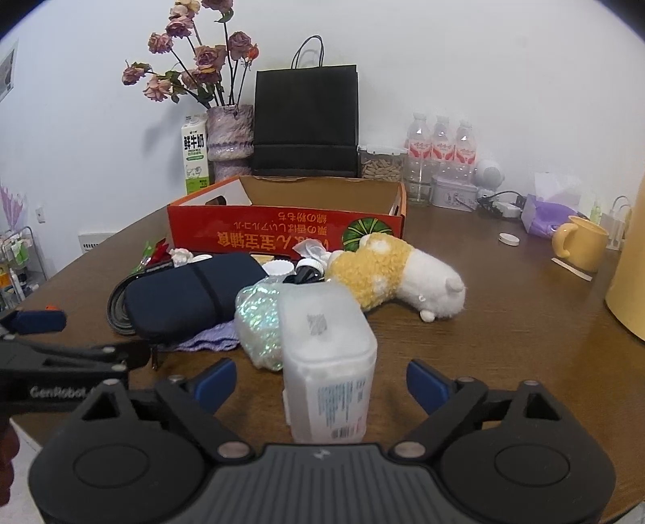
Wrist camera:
Who's farther from the camera here, pixel x=517, y=122 or pixel x=367, y=352?
pixel x=517, y=122

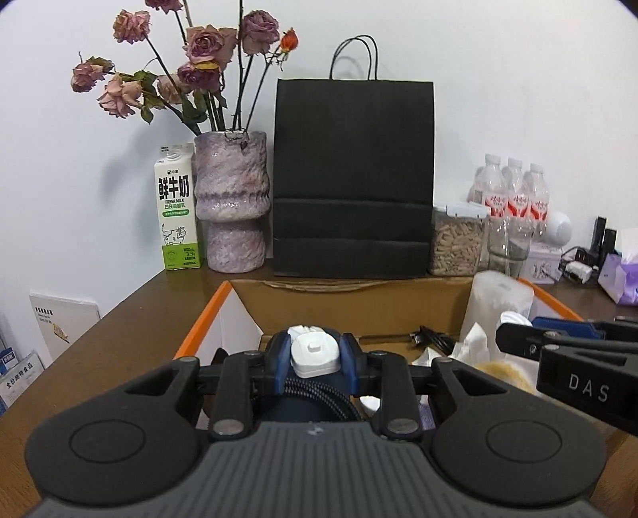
Who's farther from the camera here, pixel x=122, y=285 or pixel x=446, y=183?
pixel x=122, y=285

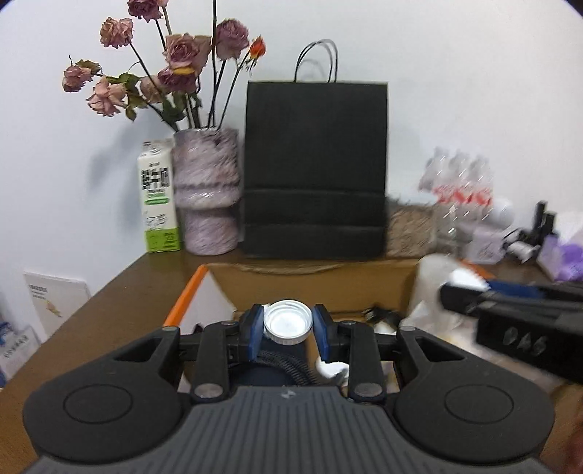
Who's farther from the camera here, pixel x=272, y=161 or pixel x=409, y=286?
pixel x=272, y=161

